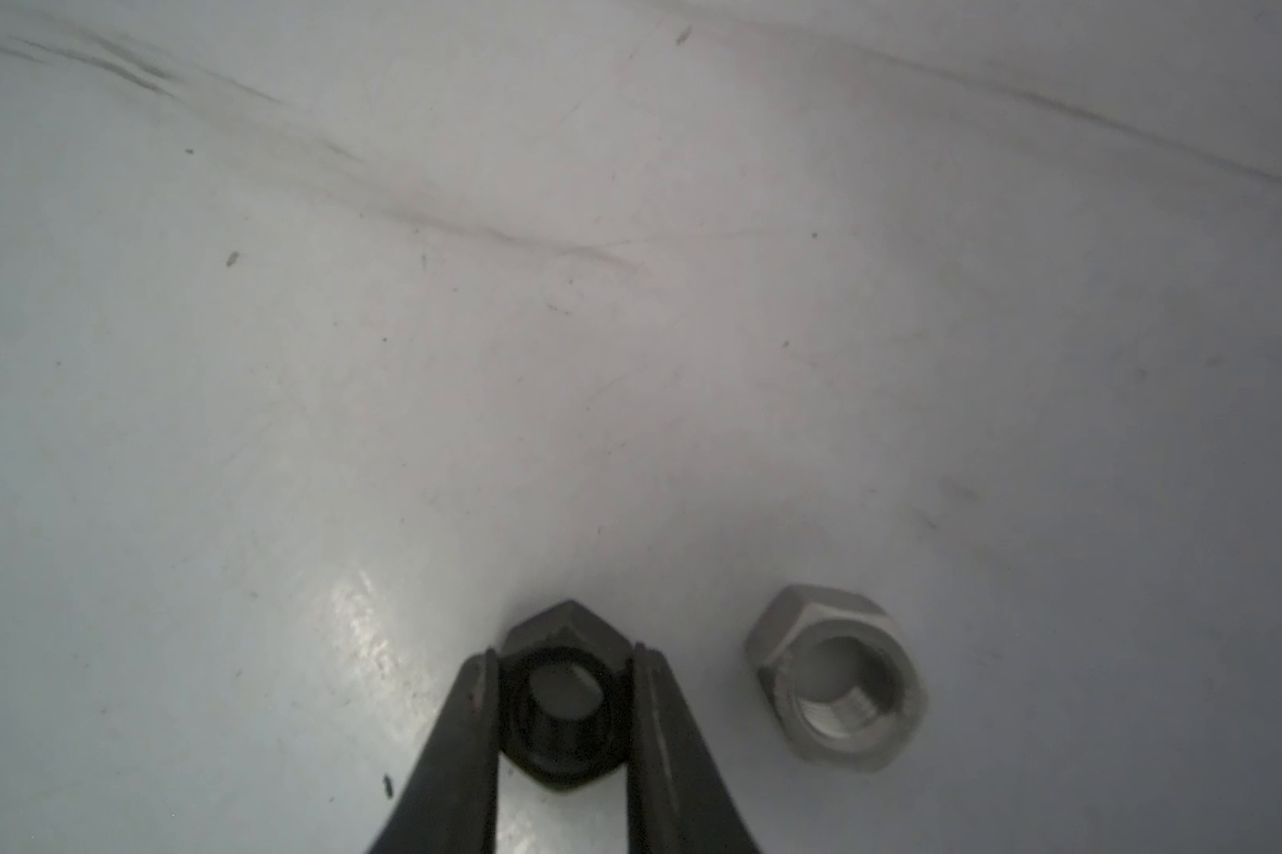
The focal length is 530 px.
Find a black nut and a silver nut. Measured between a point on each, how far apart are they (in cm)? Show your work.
Black nut: at (565, 659), depth ≈ 9.0 cm
Silver nut: at (838, 674), depth ≈ 9.3 cm
Offset across the image ≈ 4.8 cm
Depth offset = 9.3 - 9.0 = 0.3 cm
Total distance = √(offset across the image² + depth offset²) = √(4.8² + 0.3²) = 4.8 cm
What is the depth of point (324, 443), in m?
0.103
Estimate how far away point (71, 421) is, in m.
0.107
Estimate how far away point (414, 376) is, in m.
0.102
